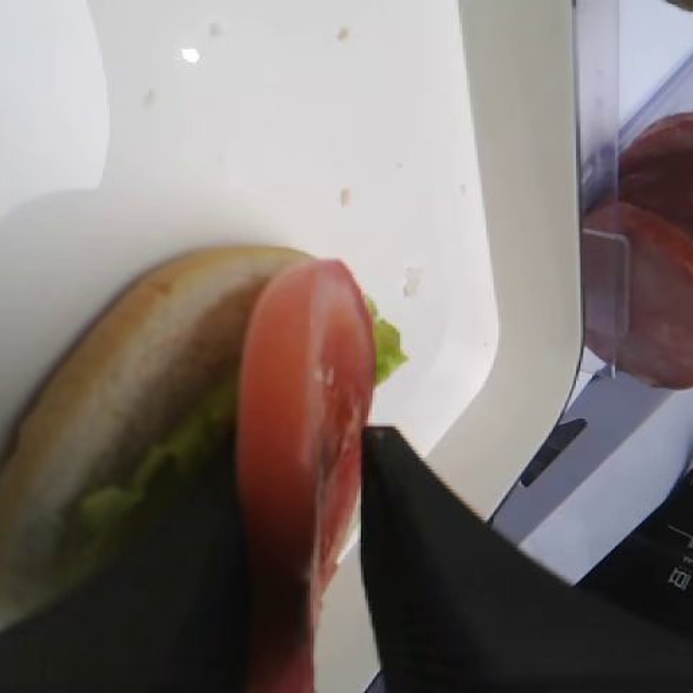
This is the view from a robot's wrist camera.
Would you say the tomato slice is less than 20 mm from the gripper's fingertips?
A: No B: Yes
A
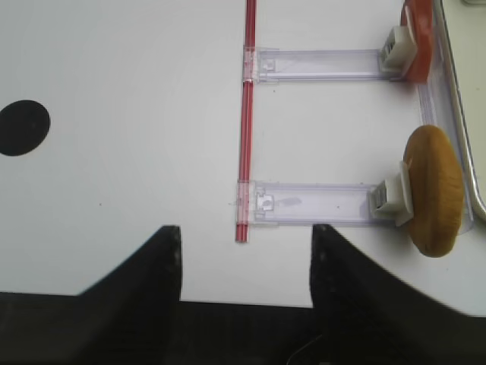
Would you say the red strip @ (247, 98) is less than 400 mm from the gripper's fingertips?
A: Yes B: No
A
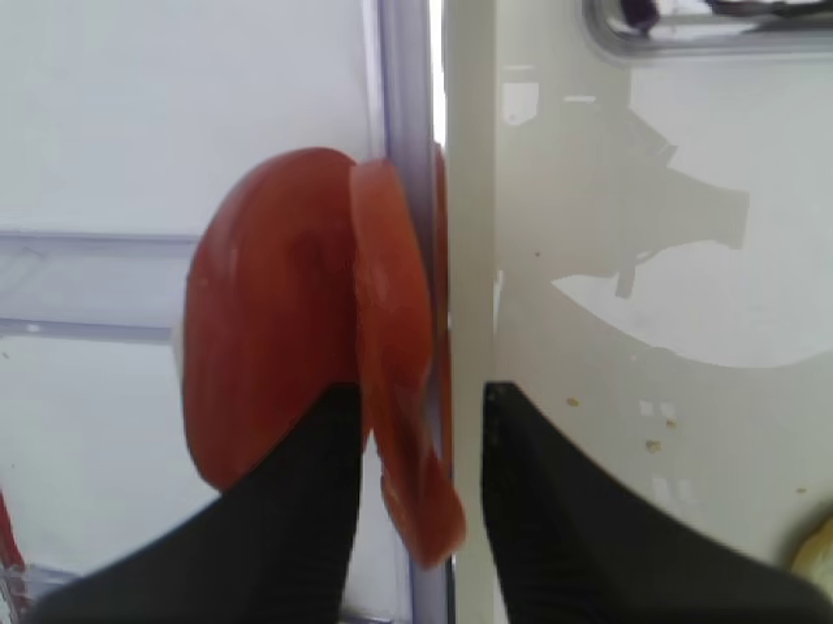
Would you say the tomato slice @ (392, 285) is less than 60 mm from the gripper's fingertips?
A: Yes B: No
A
